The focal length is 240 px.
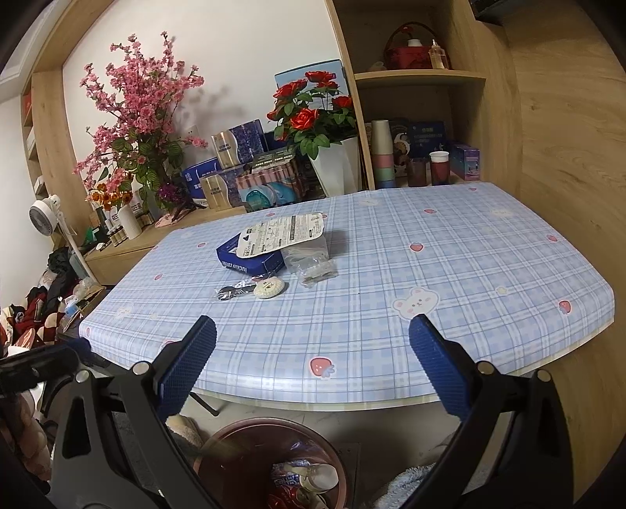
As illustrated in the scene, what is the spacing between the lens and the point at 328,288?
0.37 meters

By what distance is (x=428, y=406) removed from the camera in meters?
0.55

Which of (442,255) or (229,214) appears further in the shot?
(229,214)

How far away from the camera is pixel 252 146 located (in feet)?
2.88

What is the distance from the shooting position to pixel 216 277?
47.7 cm

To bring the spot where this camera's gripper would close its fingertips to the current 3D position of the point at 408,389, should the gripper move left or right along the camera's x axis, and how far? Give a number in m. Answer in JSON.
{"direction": "right", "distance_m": 0.100}

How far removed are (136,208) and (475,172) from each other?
1.75 metres

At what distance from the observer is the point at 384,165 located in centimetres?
68.8

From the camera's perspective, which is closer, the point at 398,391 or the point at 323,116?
the point at 398,391

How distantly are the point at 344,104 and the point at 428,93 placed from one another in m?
0.46

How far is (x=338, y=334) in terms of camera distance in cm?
29.3

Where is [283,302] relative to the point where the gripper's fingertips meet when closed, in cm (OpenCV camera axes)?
(-4.9, 4.4, 24.2)

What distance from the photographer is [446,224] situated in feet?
1.50

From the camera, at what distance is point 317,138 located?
0.60 meters

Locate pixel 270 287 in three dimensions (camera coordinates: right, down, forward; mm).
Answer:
(-71, 59, 388)

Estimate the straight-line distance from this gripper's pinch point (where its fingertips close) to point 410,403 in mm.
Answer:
182

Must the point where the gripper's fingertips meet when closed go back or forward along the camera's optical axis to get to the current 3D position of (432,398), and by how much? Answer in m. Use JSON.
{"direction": "forward", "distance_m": 0.072}

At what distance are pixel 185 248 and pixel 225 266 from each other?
29.0 cm

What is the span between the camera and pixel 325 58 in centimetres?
77.7

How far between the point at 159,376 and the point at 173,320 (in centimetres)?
39.1

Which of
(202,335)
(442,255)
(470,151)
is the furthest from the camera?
(470,151)

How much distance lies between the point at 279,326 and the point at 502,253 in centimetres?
39.7

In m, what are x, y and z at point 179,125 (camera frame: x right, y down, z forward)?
(-0.713, -0.665, 1.014)

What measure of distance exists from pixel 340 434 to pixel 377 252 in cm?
54.5

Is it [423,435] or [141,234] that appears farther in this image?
[141,234]

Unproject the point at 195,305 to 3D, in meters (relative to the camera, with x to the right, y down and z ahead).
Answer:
(-0.223, 0.103, 0.407)

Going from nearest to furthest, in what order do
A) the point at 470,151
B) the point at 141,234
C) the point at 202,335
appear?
the point at 202,335, the point at 470,151, the point at 141,234
